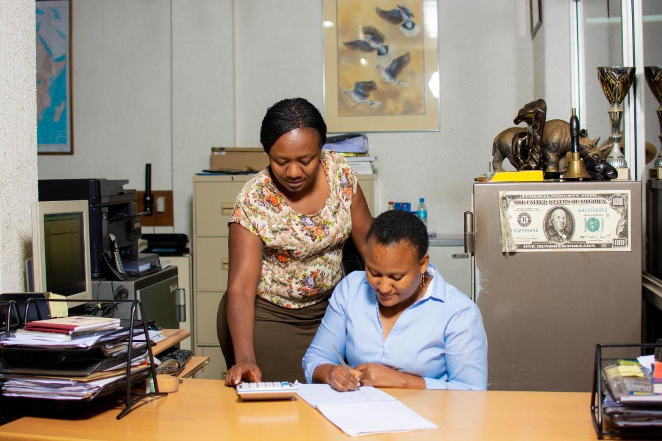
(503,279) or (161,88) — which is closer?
(503,279)

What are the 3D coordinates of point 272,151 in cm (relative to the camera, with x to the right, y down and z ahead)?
(-18, -21, 194)

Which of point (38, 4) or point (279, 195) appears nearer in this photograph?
point (279, 195)

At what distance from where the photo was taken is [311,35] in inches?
166

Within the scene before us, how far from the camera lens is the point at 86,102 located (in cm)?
441

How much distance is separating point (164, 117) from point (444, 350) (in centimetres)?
314

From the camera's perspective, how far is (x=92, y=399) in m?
1.48

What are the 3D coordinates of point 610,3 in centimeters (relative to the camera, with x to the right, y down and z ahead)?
(118, -92, 270)

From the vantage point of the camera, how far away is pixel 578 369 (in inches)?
84.4

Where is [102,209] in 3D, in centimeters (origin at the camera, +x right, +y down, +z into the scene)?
(-99, -5, 278)

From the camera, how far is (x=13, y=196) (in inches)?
79.4

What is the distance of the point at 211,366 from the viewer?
12.7 ft

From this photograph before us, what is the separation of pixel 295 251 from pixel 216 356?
2.00 m

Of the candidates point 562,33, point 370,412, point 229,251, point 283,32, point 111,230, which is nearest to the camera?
point 370,412

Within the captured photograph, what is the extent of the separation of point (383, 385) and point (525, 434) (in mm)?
414

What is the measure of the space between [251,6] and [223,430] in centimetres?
345

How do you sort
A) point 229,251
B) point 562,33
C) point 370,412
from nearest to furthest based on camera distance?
point 370,412 → point 229,251 → point 562,33

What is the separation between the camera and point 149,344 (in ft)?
5.41

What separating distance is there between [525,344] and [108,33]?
352 cm

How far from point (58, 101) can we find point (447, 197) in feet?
8.97

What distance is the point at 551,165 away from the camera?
2262 millimetres

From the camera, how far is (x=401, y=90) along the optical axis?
13.6 ft
